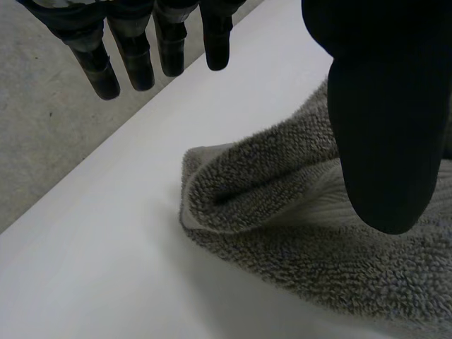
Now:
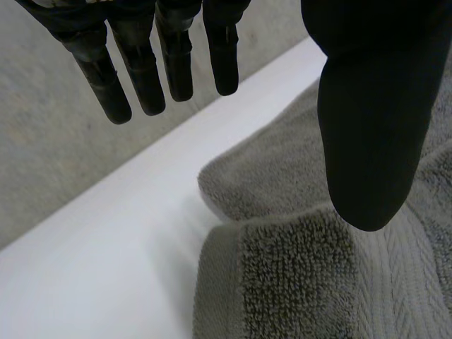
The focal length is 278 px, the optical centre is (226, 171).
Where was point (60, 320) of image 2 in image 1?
[52, 300]
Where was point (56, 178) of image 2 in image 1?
[24, 172]
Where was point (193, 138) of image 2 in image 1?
[161, 113]
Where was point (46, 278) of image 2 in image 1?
[32, 267]
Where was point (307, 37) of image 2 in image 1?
[263, 0]
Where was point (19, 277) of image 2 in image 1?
[2, 272]
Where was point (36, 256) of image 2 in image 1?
[17, 250]
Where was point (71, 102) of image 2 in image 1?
[27, 91]
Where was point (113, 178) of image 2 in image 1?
[85, 164]
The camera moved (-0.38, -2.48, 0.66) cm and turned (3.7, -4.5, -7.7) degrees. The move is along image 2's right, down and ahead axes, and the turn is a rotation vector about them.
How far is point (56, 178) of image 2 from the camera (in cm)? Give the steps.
Same point in image 1: (24, 172)
Lens distortion: small
With the camera's turn undone = (24, 172) rotated by (-3.7, 4.5, 7.7) degrees = (56, 165)
Shift in y = 165 − 178 = -13 px
Pixels from centre = 165 − 171 = -6 px
Depth = (focal length × move down − pixels from centre × move ahead) / shift = (278 × (-2.48) − (-6) × 0.66) / (-13) = (-689.44 − (-3.96)) / (-13) = -685.48 / (-13) = 52.7 cm
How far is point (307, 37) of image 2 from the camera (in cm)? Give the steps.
Same point in image 1: (263, 0)
Lens distortion: small
With the camera's turn undone = (263, 0) rotated by (-3.7, 4.5, 7.7) degrees = (305, 29)
Shift in y = 29 − 37 = -8 px, too small to triangulate
Estimated depth ≈ 73.8 cm
